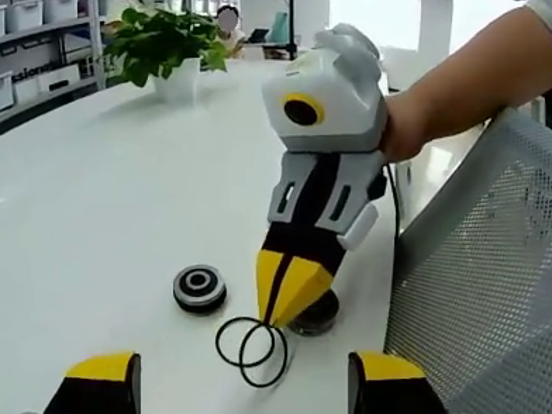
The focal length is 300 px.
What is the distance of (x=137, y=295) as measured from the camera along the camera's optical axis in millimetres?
236

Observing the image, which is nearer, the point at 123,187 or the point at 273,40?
the point at 123,187

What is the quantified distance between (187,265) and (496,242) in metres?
0.275

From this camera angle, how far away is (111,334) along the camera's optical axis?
0.199 metres

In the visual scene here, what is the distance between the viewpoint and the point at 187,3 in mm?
2716

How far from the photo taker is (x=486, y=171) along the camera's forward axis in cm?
22.8

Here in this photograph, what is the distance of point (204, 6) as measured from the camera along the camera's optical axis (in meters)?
3.048

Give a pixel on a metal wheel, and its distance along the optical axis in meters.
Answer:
[197,286], 0.223 meters

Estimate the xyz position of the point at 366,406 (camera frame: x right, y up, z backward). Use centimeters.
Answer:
(2.7, -5.8, -7.1)

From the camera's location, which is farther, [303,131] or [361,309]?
[361,309]

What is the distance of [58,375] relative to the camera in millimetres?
158

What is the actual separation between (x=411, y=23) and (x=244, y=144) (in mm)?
4978

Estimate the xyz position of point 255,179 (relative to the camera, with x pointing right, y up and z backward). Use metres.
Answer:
(-0.028, 0.038, -0.411)

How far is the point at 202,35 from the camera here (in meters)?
0.694

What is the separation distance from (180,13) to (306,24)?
179.64 inches

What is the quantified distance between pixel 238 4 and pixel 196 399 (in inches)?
188.68

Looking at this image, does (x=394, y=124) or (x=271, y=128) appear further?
(x=271, y=128)

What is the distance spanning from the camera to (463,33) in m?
3.566
